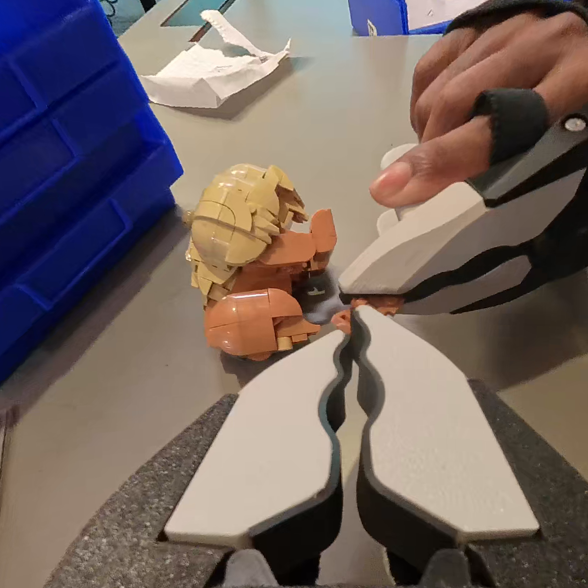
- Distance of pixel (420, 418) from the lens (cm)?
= 7.9
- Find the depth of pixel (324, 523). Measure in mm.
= 67
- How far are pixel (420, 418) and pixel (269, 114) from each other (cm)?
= 39.4
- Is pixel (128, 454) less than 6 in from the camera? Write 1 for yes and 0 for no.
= 0
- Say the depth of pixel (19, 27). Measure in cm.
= 23.4
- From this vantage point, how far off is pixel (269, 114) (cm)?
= 41.9
